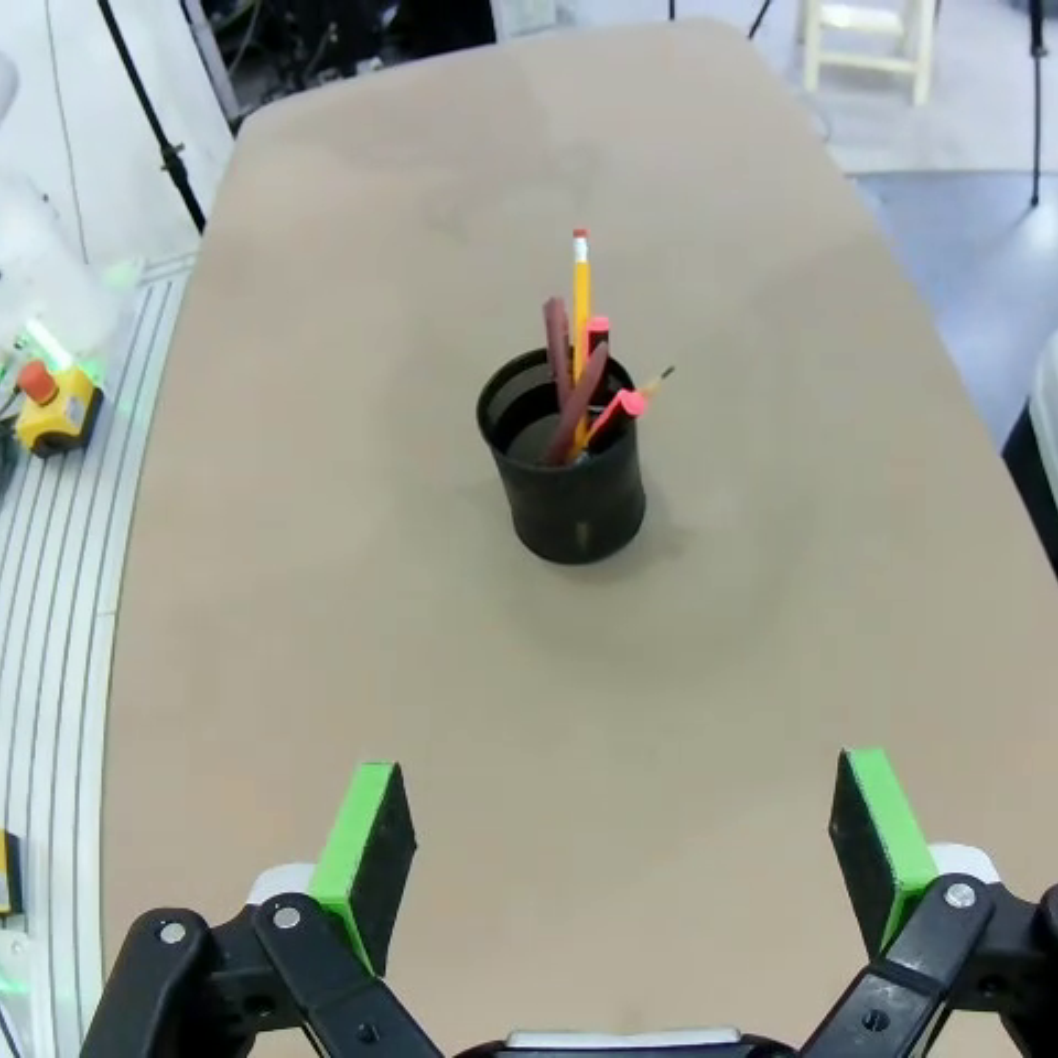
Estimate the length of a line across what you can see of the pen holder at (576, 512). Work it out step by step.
Actual span ~ 12.2 cm
Opposite edges: (531, 351), (601, 556)
Span in pixels = sqrt((601 - 531)**2 + (556 - 351)**2) = 217 px
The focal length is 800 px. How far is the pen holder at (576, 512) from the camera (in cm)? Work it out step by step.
Depth = focal length * actual span / span in pixels = 800 * 12.2 / 217 = 45.0 cm
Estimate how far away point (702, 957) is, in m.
0.358
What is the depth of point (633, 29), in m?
0.815
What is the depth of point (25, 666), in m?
0.620
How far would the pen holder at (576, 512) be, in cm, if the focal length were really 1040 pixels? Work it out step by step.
Depth = focal length * actual span / span in pixels = 1040 * 12.2 / 217 = 58.5 cm
